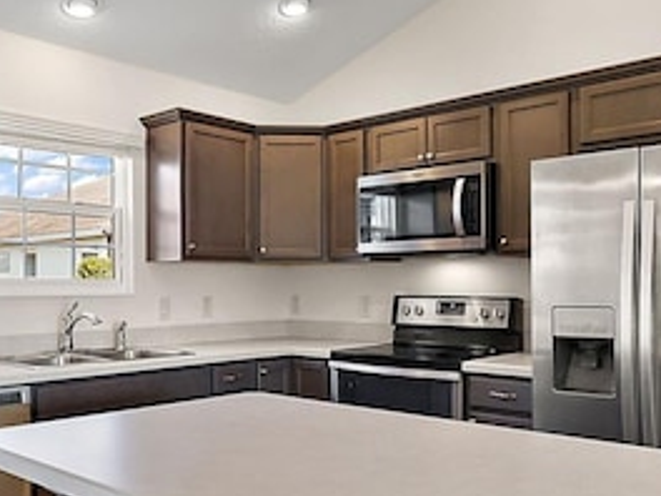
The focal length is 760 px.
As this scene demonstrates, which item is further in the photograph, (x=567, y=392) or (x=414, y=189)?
(x=414, y=189)

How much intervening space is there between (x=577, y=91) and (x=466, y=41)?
36.1 inches

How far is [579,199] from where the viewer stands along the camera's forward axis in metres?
3.09

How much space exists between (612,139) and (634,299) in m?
0.91

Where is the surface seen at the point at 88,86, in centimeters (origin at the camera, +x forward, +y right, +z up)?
(402, -129, 85)

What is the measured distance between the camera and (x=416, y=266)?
4462mm

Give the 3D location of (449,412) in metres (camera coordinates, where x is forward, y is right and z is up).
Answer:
(3.44, 0.54, -0.75)

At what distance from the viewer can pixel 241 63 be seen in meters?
4.50

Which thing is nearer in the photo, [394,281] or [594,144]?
[594,144]

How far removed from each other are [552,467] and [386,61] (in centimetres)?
360

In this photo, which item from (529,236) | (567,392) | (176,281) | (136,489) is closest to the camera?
(136,489)

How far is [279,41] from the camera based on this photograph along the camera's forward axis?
438cm

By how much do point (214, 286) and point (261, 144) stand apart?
918 mm

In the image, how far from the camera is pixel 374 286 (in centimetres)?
466

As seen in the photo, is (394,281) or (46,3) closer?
(46,3)

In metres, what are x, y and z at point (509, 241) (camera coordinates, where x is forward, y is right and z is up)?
(3.77, 0.87, 0.02)

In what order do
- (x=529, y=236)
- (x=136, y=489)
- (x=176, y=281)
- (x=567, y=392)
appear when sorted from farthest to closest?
1. (x=176, y=281)
2. (x=529, y=236)
3. (x=567, y=392)
4. (x=136, y=489)

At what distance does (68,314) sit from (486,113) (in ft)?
7.75

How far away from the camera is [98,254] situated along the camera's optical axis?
416 centimetres

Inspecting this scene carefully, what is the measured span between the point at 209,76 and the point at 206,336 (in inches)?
61.2

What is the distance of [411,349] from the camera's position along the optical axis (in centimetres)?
402

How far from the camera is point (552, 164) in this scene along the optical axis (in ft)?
10.4

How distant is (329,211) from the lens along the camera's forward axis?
452cm
